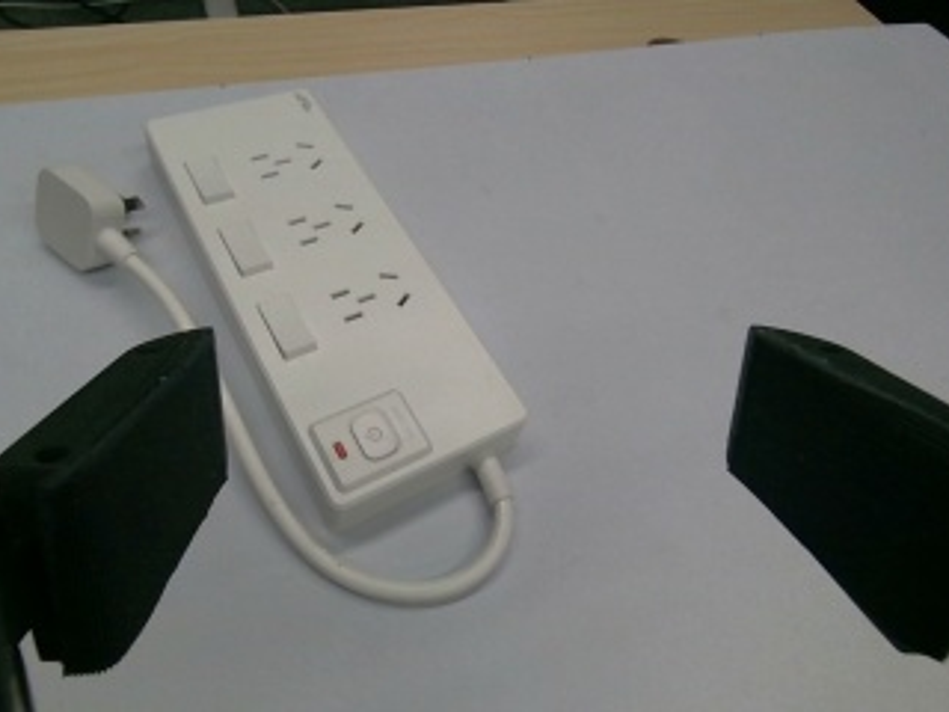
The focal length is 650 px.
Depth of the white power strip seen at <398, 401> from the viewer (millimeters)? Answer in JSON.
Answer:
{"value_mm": 244}
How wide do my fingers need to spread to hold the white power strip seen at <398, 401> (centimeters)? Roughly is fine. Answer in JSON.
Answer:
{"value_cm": 8}
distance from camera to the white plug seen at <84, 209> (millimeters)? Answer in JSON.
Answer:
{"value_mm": 259}
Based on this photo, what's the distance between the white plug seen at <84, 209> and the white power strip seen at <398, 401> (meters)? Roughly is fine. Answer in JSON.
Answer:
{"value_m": 0.15}
